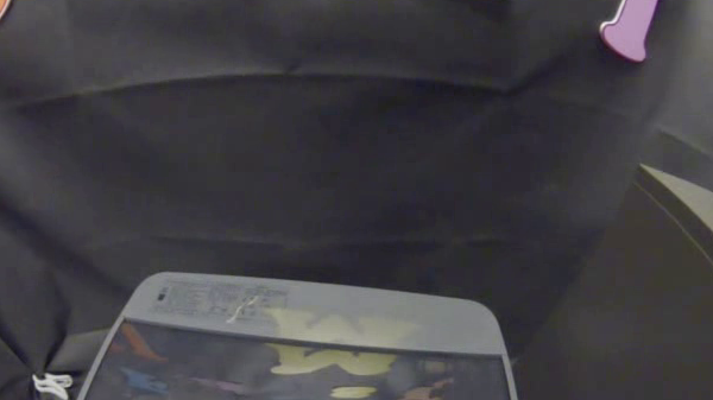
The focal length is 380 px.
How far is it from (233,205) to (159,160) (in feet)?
0.493

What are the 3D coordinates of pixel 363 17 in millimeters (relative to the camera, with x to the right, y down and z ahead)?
(17, -279, 445)

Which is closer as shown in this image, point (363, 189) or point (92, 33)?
point (92, 33)

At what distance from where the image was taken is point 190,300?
29.9 cm

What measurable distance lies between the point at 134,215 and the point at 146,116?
0.218 m

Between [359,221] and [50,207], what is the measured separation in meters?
0.576

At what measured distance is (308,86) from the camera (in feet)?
1.637

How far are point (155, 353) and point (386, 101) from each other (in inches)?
17.90

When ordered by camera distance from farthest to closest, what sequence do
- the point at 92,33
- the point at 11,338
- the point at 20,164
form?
1. the point at 11,338
2. the point at 20,164
3. the point at 92,33

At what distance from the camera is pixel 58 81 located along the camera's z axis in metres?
0.417

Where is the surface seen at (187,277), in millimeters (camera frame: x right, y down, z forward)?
(-156, 77, 323)

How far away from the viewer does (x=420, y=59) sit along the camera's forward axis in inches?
19.37

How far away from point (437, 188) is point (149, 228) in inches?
20.01

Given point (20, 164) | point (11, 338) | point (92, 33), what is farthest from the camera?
point (11, 338)

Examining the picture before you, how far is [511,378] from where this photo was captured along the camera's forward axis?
0.261m

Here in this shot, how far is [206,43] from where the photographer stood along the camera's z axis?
0.439 m

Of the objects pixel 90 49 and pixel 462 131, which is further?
pixel 462 131

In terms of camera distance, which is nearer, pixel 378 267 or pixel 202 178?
pixel 202 178

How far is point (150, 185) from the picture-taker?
0.561 meters

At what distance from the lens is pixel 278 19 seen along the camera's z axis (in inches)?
17.11

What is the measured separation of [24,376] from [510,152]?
4.337ft

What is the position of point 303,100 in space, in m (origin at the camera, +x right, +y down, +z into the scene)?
(-0.068, -0.161, 0.512)

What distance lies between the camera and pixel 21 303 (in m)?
0.640
